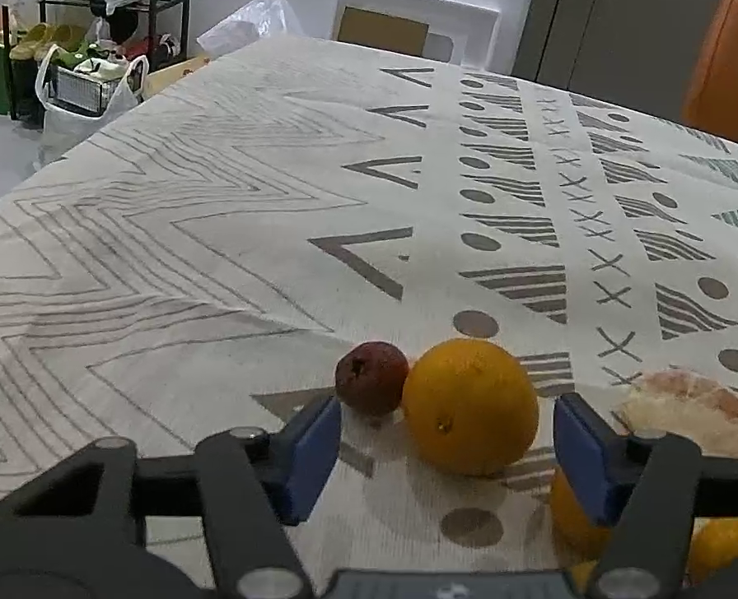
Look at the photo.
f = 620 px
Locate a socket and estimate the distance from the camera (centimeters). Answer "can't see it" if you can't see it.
can't see it

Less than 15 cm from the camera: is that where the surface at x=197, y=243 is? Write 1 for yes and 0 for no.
0

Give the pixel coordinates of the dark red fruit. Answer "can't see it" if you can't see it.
x=372, y=376

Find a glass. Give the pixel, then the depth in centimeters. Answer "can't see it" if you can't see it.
can't see it

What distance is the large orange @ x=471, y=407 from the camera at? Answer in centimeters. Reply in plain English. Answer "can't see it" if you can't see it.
Roughly 17.3 cm.

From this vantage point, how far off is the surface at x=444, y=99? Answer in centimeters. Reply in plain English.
Depth: 43.0 cm.

